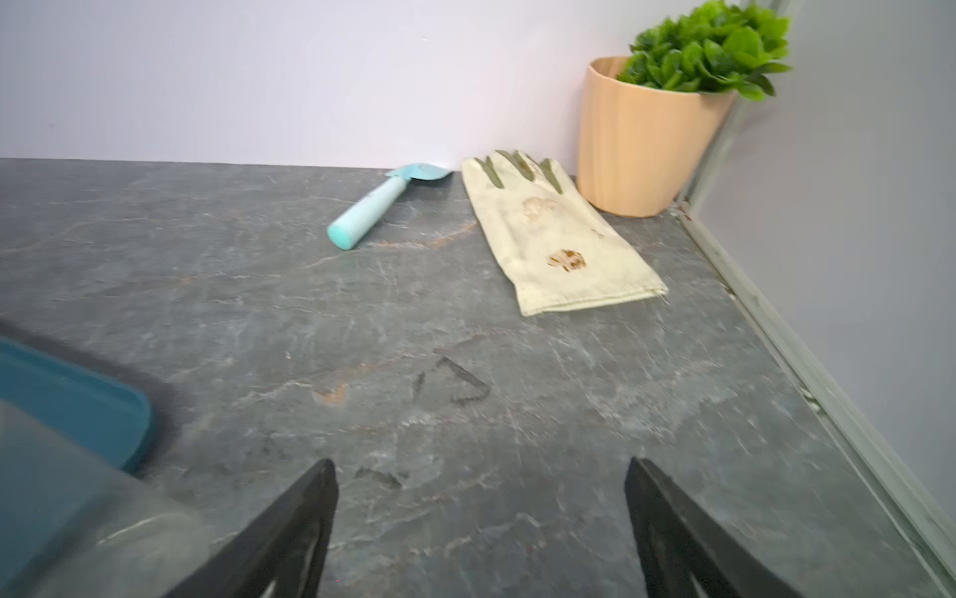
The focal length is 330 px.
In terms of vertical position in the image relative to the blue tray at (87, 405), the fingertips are further down.
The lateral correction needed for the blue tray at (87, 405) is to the left.
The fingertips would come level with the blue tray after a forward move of 85 mm.
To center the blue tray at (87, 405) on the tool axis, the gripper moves 235 mm to the left and 58 mm down.
